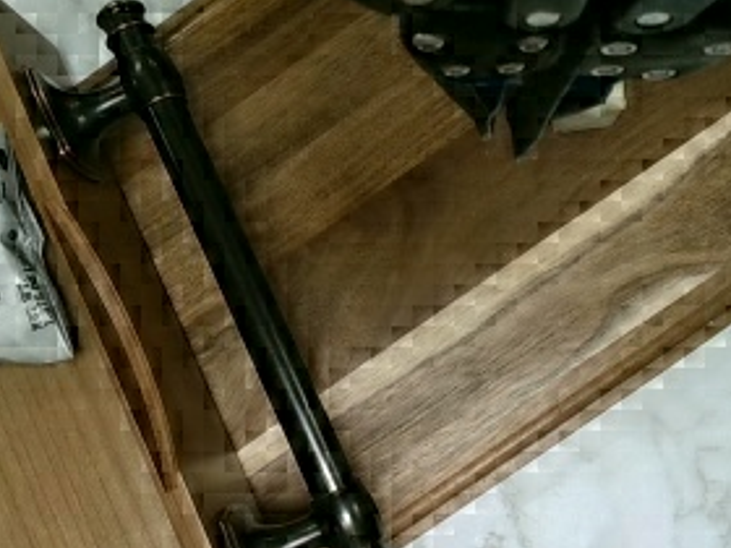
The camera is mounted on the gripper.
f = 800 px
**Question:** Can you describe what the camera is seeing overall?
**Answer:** A wooden board or tray with bands of light and dark grain lies on a white, marble-patterned surface, with a dark metal bar handle across one end. Another piece of wood and part of a silvery-grey packet are at the left. Black gripper fingers with shiny round studs reach in from the top.

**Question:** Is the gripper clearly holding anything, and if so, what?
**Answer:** No, the gripper isn't clearly holding anything, though a small pale object is partly visible beside its fingers.

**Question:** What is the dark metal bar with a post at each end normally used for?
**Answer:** It is a handle, normally used for gripping something to pull, lift or carry it.

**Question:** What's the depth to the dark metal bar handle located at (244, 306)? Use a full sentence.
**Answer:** In this image, the depth of the dark metal bar handle located at (244, 306) is roughly 37.6 centimetres.

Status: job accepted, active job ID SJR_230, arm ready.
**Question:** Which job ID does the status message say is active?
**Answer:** The active job ID is SJR_230.

